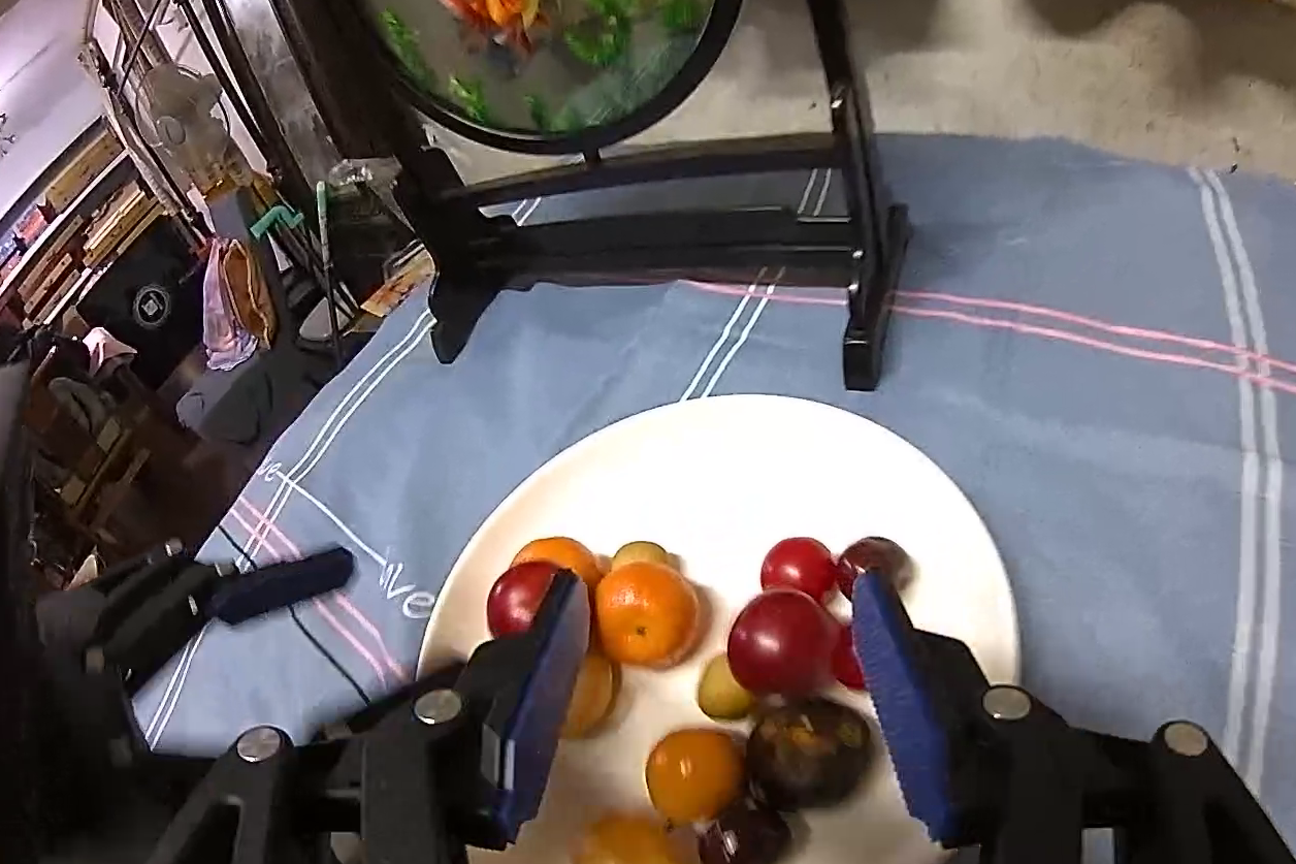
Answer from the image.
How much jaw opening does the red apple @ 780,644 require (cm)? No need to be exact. About 4 cm
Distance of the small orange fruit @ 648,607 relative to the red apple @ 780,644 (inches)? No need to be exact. About 2 in
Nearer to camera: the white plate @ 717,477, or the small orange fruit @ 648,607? The small orange fruit
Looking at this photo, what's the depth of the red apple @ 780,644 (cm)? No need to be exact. About 21 cm
